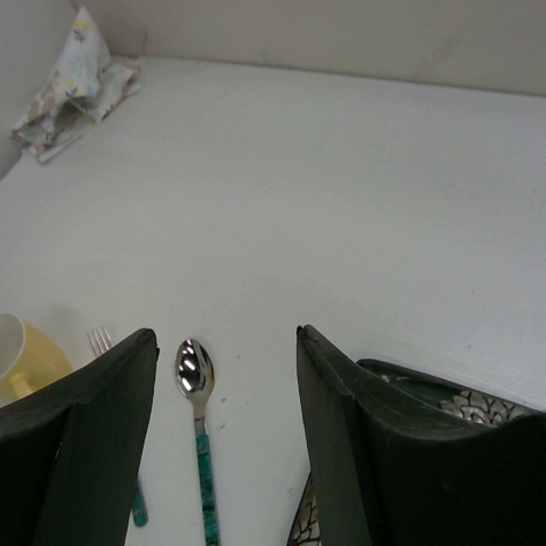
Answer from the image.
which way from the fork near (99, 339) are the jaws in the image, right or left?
right

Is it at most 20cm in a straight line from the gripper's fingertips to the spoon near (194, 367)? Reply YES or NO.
NO

